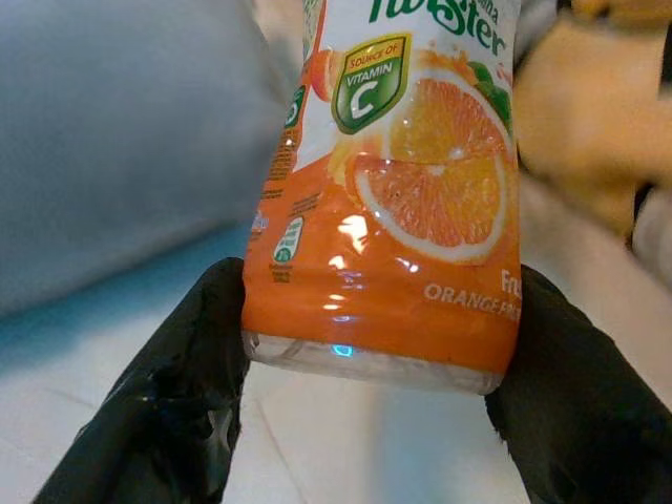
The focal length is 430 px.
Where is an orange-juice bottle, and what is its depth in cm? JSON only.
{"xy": [389, 188], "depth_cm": 7.1}
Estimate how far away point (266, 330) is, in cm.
7.4
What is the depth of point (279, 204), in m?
0.081
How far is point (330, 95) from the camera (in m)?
0.083
